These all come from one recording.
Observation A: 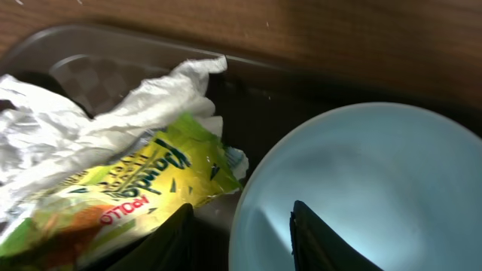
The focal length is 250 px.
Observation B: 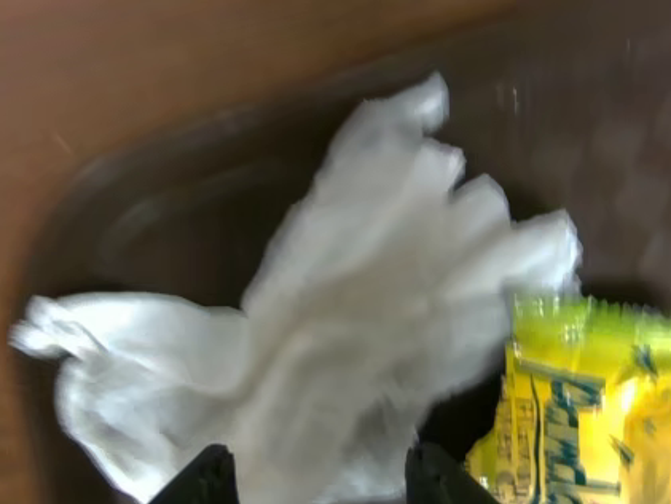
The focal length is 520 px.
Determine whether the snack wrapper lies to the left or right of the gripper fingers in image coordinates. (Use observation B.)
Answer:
right
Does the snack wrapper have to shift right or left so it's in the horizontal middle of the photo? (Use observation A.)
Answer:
right
